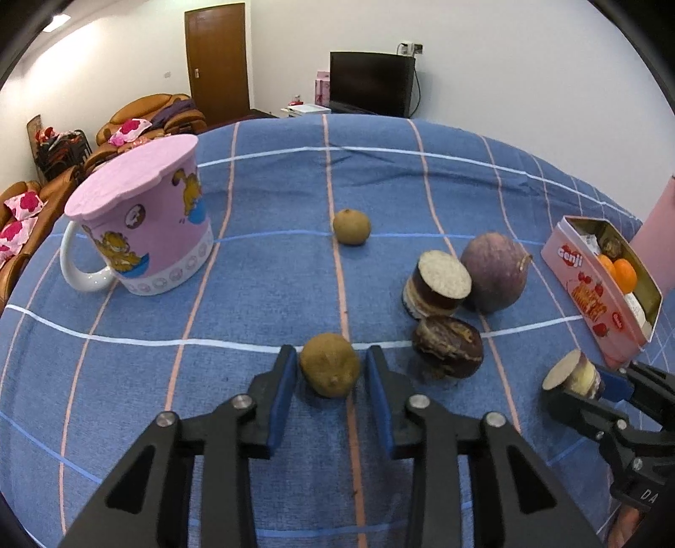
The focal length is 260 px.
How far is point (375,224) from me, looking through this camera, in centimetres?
Approximately 19.6 centimetres
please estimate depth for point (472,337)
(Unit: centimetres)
Approximately 11.1 centimetres
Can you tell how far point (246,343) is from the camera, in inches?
Approximately 5.0 inches
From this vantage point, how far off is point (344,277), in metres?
Approximately 0.160 metres
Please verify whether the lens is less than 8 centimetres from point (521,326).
No
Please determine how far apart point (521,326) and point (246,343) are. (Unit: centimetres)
Approximately 17.4 centimetres
